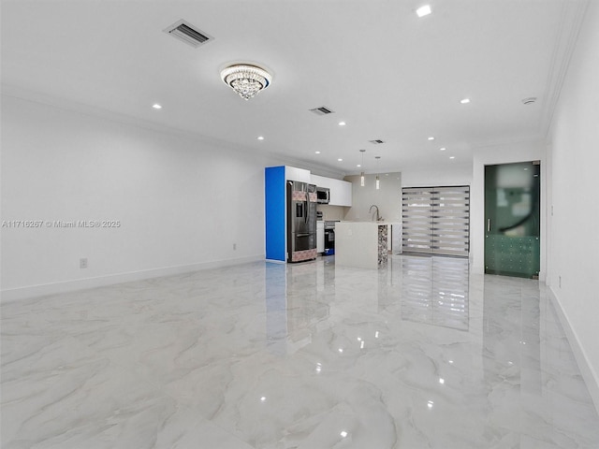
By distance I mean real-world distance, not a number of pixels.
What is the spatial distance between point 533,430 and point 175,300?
12.2ft

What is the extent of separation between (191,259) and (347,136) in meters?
3.75

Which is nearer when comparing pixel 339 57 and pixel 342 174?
pixel 339 57

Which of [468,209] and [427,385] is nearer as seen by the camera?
[427,385]

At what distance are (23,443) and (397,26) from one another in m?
3.53

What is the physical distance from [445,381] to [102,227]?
4910mm

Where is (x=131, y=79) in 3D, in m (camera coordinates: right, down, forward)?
(-1.88, -1.63, 3.68)

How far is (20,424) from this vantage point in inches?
67.4

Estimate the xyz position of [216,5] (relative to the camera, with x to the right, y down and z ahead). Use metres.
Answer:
(-0.61, -1.61, 2.40)

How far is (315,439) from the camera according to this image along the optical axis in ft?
5.20

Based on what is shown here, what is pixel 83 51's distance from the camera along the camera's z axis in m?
3.09

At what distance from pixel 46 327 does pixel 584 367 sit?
4.44m

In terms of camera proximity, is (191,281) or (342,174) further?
(342,174)

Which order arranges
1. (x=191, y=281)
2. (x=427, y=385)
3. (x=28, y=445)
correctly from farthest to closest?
(x=191, y=281)
(x=427, y=385)
(x=28, y=445)

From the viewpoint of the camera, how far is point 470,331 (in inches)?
119

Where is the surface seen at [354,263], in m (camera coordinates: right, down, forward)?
(1.17, 0.83, 6.99)

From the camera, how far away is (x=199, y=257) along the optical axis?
21.0ft

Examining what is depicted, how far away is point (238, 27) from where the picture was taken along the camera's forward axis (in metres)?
2.68

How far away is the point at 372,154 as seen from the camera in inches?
309

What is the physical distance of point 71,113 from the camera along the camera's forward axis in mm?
4605

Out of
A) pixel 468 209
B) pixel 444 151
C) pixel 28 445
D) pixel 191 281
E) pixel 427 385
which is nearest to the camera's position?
pixel 28 445

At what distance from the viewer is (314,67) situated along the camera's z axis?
132 inches

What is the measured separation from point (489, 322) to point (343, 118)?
11.0 ft
